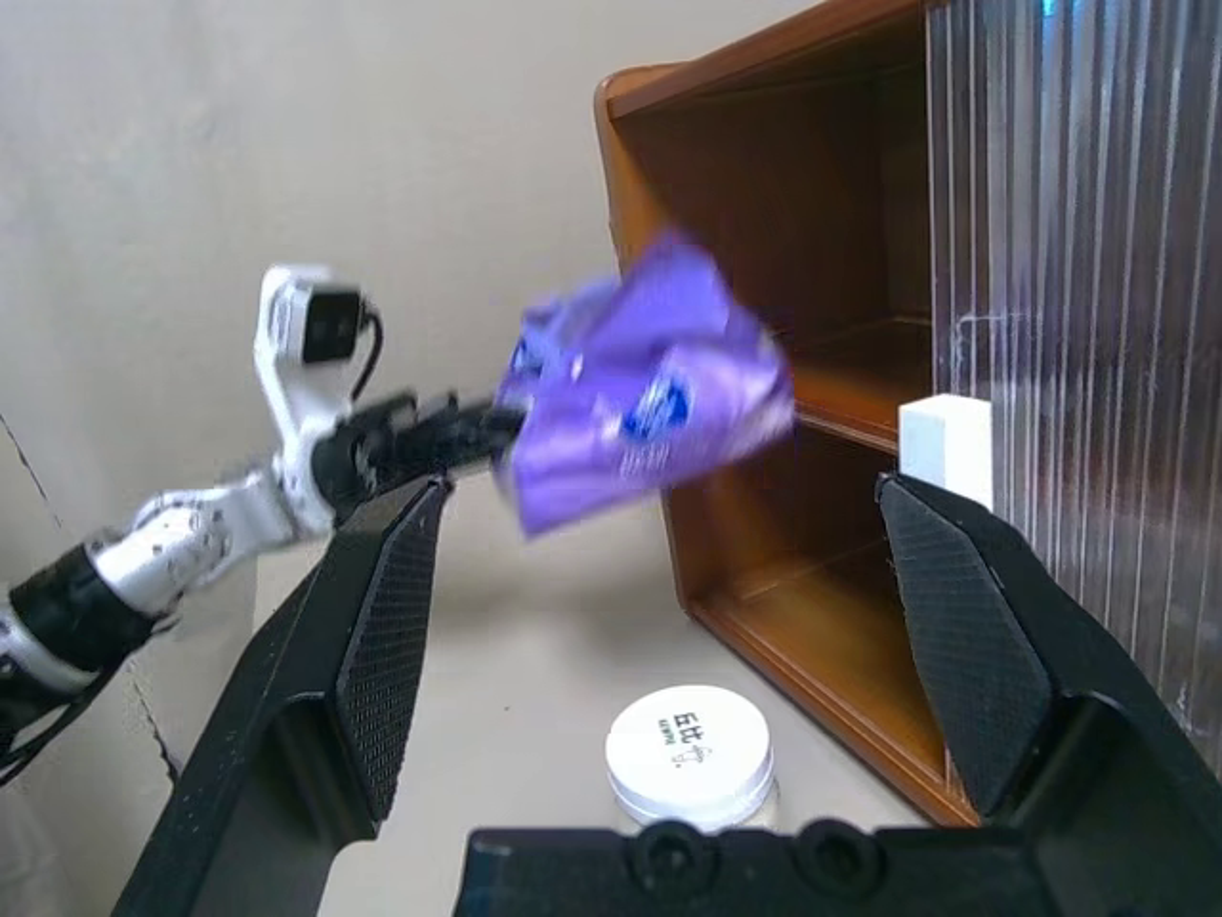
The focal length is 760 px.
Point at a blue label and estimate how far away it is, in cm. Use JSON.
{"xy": [663, 409], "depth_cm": 27.2}
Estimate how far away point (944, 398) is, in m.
0.215
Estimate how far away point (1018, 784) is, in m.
0.074
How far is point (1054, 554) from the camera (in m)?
0.202
